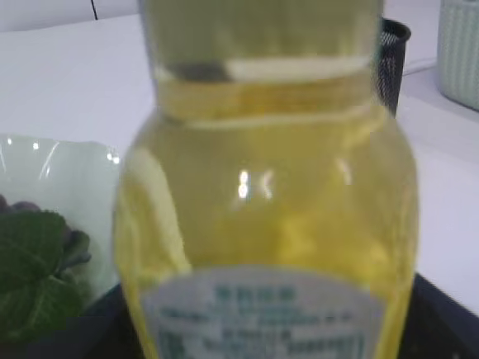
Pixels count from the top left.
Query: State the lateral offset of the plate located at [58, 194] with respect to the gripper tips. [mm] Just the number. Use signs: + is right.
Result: -124
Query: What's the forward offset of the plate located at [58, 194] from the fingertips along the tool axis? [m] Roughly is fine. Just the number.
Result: 0.12
